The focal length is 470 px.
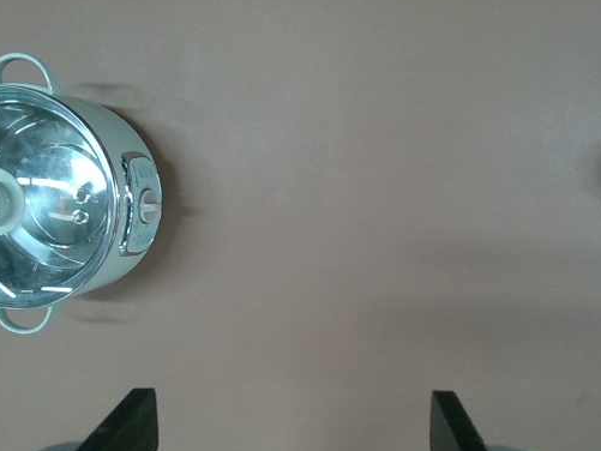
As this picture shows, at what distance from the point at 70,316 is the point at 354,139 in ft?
1.531

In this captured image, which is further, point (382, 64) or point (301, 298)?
point (301, 298)

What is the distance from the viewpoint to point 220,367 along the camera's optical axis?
653mm

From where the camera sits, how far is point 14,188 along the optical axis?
0.484 meters

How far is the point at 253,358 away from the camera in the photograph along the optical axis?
64.7 cm

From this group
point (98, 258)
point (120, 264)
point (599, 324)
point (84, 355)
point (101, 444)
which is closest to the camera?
point (101, 444)

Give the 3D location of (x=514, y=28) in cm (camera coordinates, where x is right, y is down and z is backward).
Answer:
(26.8, -24.8, -57.5)

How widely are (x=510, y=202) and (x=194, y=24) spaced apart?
47.0cm

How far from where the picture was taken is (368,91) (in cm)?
59.9

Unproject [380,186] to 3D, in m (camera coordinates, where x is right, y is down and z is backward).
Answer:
(0.106, -0.051, -0.609)

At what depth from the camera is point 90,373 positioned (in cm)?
67.2

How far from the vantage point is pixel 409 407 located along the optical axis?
632 mm

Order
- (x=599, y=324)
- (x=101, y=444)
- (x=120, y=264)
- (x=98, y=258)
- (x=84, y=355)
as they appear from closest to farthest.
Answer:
(x=101, y=444)
(x=98, y=258)
(x=120, y=264)
(x=599, y=324)
(x=84, y=355)

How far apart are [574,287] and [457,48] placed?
0.348 metres

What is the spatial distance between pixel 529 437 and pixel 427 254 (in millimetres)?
297

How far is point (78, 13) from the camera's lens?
62.5 centimetres

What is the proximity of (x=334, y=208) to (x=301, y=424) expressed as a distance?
30.9 centimetres

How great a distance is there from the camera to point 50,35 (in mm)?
631

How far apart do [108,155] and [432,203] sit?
1.289 feet

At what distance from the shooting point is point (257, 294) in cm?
63.8

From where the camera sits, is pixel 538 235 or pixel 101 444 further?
pixel 538 235

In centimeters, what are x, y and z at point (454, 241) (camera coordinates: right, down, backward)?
(20.3, 2.1, -60.6)
